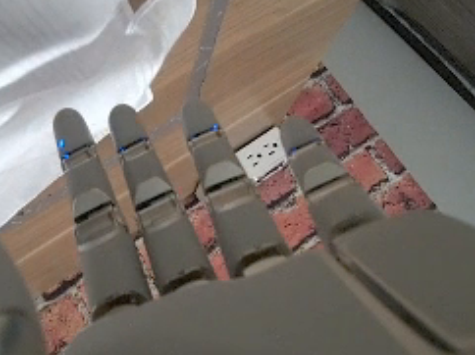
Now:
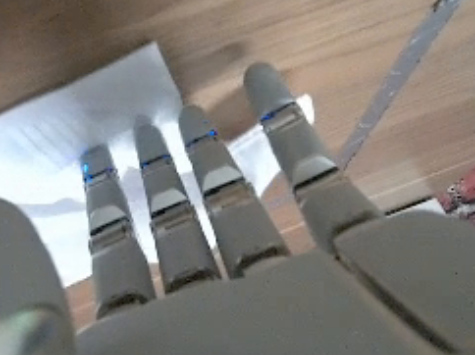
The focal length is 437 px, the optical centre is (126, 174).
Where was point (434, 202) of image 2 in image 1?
[276, 130]
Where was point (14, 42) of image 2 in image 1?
out of view
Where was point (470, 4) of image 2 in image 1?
out of view
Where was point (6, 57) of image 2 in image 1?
out of view
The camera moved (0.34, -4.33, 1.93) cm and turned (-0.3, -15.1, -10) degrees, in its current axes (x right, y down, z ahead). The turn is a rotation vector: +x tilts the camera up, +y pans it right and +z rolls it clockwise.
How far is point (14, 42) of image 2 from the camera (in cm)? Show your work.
Same point in image 1: out of view, so can't triangulate
Depth by eye: about 14.4 cm
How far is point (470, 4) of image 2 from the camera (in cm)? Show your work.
Same point in image 1: out of view, so can't triangulate
Depth by eye: about 21.2 cm
